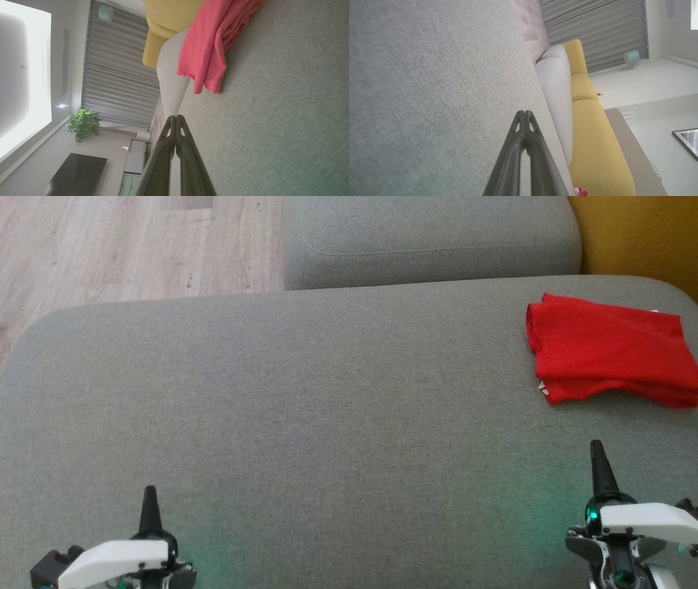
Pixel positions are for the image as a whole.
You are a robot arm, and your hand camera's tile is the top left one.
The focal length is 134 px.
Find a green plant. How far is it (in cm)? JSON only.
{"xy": [83, 124], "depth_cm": 311.7}
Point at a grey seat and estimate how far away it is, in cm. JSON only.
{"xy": [272, 122], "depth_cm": 12.9}
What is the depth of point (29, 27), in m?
1.899
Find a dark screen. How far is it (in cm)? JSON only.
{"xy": [76, 176], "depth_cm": 226.7}
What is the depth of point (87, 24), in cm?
303.4
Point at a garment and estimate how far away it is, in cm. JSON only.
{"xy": [210, 46], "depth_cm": 19.4}
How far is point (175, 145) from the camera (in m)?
0.079
